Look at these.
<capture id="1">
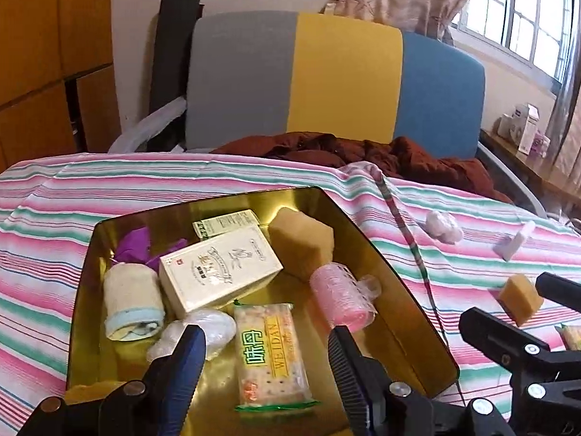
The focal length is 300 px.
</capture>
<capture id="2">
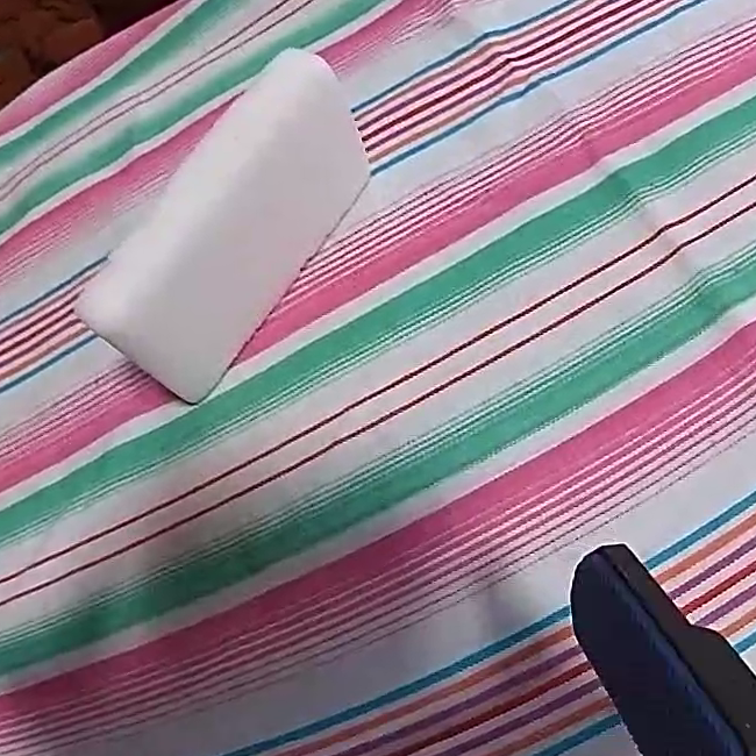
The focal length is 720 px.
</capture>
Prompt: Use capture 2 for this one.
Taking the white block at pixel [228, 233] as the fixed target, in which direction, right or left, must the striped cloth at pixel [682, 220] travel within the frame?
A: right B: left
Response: B

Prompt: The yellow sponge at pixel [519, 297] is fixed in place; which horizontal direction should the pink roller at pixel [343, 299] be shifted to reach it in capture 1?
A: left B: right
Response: B

